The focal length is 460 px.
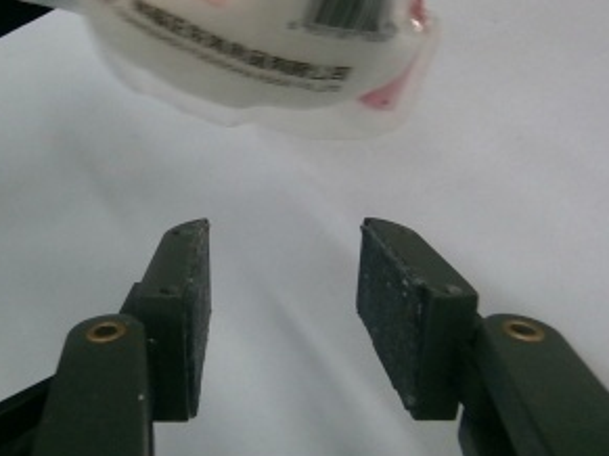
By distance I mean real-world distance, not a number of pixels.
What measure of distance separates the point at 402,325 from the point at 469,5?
0.233 m

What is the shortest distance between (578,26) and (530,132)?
7.6 cm

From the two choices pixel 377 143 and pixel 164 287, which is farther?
pixel 377 143

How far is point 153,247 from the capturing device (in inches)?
7.60

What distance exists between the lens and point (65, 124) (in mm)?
251

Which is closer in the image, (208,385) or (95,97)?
(208,385)

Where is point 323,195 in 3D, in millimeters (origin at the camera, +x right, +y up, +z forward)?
(7, 14, 197)

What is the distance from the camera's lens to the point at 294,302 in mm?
170

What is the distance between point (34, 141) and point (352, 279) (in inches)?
7.93

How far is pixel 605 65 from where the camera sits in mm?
218

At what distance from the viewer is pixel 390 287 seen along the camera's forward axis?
9.0 cm

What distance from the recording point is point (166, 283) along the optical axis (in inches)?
2.99

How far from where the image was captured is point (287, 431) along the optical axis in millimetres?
145

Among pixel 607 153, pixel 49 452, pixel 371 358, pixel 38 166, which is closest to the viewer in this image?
pixel 49 452

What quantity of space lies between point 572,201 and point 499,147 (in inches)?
1.40

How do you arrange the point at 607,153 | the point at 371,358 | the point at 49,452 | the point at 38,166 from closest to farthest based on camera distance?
the point at 49,452 < the point at 371,358 < the point at 607,153 < the point at 38,166

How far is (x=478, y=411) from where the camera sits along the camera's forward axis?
0.072m

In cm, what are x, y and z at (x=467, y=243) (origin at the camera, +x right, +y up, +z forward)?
(5.9, -0.6, 17.6)

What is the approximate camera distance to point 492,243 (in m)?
0.175

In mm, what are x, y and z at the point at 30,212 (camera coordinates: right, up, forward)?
(-139, 8, 216)

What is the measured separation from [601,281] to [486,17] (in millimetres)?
155

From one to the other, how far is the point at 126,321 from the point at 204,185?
0.145 m

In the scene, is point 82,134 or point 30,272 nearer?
point 30,272
